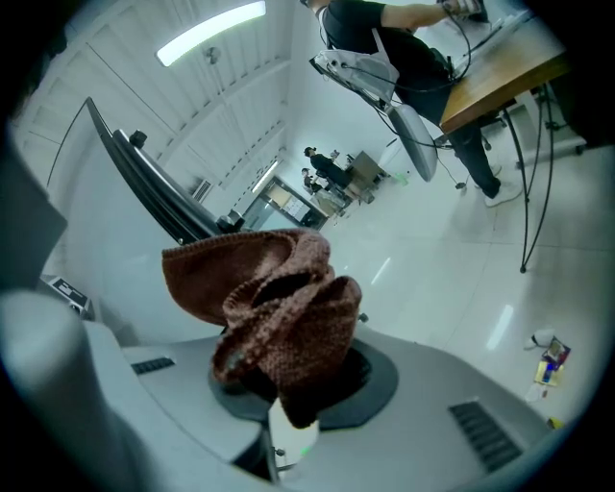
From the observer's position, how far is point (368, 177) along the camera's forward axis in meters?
2.625

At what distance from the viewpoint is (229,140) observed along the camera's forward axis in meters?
2.221

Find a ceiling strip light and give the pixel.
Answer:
(211,34)

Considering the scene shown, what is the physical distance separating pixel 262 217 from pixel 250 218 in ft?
1.468

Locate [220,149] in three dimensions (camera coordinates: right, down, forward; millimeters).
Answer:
(-1594, -1780, 2198)

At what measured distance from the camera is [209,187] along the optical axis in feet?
7.443

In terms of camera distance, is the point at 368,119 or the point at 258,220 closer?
the point at 368,119

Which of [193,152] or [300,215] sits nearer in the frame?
[193,152]

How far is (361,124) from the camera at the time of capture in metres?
1.972

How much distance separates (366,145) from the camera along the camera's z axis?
2.342 meters

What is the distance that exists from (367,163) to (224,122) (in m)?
2.733

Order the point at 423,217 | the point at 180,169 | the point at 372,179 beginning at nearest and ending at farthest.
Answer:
1. the point at 423,217
2. the point at 180,169
3. the point at 372,179

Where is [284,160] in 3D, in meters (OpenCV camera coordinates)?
(-0.714, -2.847, 4.517)

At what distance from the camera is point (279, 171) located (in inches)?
183.51

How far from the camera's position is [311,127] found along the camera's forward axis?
9.021 feet

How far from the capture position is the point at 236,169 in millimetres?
3039

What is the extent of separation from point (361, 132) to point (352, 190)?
3.809ft

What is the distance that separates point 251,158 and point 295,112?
4.791ft
